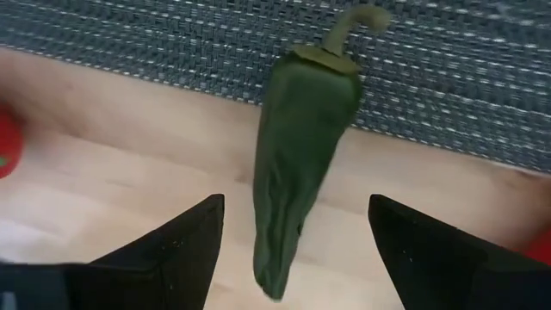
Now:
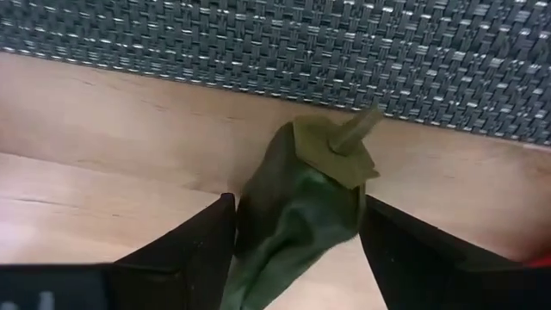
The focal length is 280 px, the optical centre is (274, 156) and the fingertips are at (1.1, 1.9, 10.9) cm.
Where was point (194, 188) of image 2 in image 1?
[237, 179]
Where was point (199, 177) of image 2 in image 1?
[242, 171]
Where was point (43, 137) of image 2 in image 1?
[132, 136]
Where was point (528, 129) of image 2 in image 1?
[495, 150]
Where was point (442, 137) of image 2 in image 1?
[429, 153]
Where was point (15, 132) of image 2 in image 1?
[114, 130]
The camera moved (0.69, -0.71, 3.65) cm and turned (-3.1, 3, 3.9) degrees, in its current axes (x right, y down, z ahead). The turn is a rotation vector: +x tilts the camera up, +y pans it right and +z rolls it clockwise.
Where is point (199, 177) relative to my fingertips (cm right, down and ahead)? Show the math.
Match in image 1: (242, 171)
Lens distortion: small
With the camera's turn undone = (242, 171) rotated by (3.1, -3, -3.9) degrees = (228, 159)
Parallax in x = 228 − 199 = 29 px
Pixels from centre = 228 − 274 = -46 px
Depth = (focal length × move right − pixels from centre × move ahead) / parallax = (280 × 0.69 − (-46) × 3.65) / 29 = (193.2 − (-167.9)) / 29 = 361.1 / 29 = 12.5 cm
Right of the camera = (x − centre x) × depth / focal length = (199 − 274) × 12.5 / 280 = -3.3 cm
Down from the camera = (y − centre y) × depth / focal length = (177 − 156) × 12.5 / 280 = 0.9 cm
Offset = (right, down, depth) − fingertips = (-3.3, 0.9, 12.5) − (1.1, 1.9, 10.9) = (-4.4, -1.0, 1.6) cm
Would the fingertips close on that exact spot? no
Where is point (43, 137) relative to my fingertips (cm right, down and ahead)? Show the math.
Match in image 1: (132, 136)
Lens distortion: small
With the camera's turn undone = (132, 136) rotated by (3.1, -3, -3.9) degrees = (111, 130)
Parallax in x = 111 − 43 = 68 px
Pixels from centre = 111 − 274 = -163 px
Depth = (focal length × move right − pixels from centre × move ahead) / parallax = (280 × 0.69 − (-163) × 3.65) / 68 = (193.2 − (-594.95)) / 68 = 788.15 / 68 = 11.6 cm
Right of the camera = (x − centre x) × depth / focal length = (43 − 274) × 11.6 / 280 = -9.6 cm
Down from the camera = (y − centre y) × depth / focal length = (137 − 156) × 11.6 / 280 = -0.8 cm
Offset = (right, down, depth) − fingertips = (-9.6, -0.8, 11.6) − (1.1, 1.9, 10.9) = (-10.7, -2.7, 0.7) cm
Would the fingertips close on that exact spot? no
